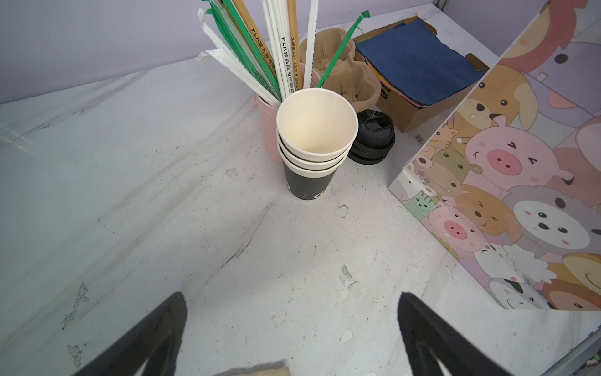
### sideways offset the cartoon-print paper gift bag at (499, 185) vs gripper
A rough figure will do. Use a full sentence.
I need to move sideways to line up with the cartoon-print paper gift bag at (499, 185), and the move is 20 centimetres to the right.

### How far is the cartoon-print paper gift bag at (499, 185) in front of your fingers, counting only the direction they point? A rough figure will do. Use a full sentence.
The along-axis distance from the fingertips to the cartoon-print paper gift bag at (499, 185) works out to 12 centimetres.

